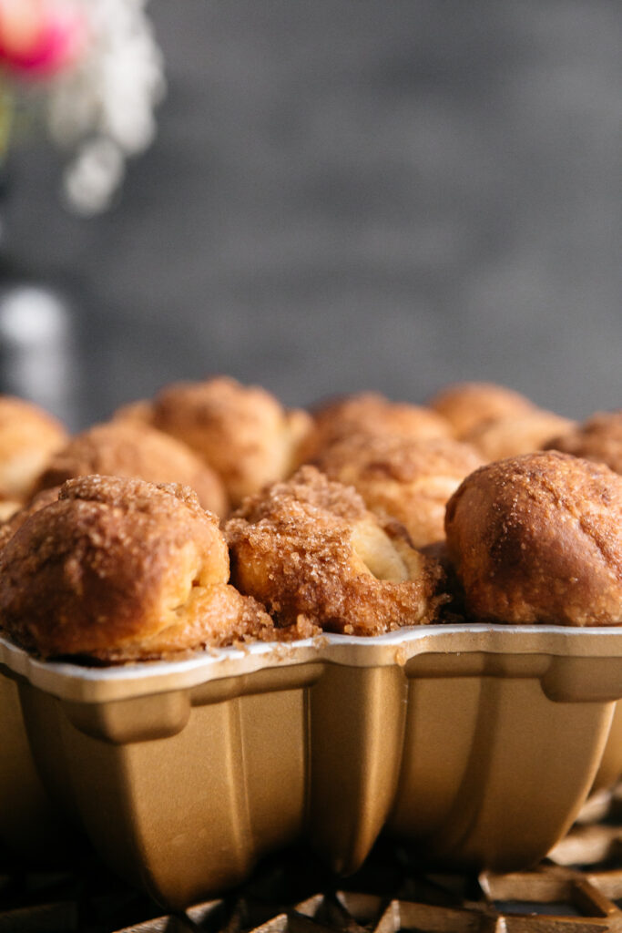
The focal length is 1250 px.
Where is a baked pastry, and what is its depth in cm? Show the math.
Pixel: (329, 559)
Endpoints: (232, 517), (437, 607)
Apparent span = sqrt((437 - 232)^2 + (607 - 517)^2) = 224 px
True span: about 4.1 cm
Depth = focal length * true span / apparent span = 1250 * 4.1 / 224 = 22.9 cm
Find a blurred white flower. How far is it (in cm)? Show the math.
Pixel: (93, 177)
Endpoints: (77, 211), (109, 139)
Apparent span = sqrt((109 - 77)^2 + (211 - 139)^2) = 79 px
True span: about 3.2 cm
Depth = focal length * true span / apparent span = 1250 * 3.2 / 79 = 50.6 cm
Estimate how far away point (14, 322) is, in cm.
39.8
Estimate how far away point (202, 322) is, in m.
0.579
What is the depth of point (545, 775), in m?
0.232
